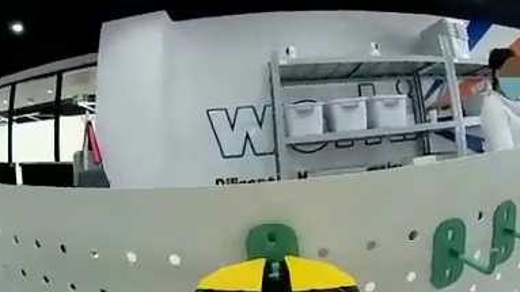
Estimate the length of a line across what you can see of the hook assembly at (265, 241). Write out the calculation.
Real size ≈ 2.5 cm
Edges: (246, 241), (298, 241)
Size in the image = 298 − 246 = 52 px
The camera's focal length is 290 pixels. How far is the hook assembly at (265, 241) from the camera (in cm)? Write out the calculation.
Distance = focal length × real size / size in the image = 290 × 2.5 / 52 = 13.9 cm
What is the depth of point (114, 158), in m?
2.250
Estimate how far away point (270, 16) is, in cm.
271.9
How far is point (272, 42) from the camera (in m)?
2.682
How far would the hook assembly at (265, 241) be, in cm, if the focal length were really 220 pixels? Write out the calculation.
Distance = focal length × real size / size in the image = 220 × 2.5 / 52 = 10.6 cm
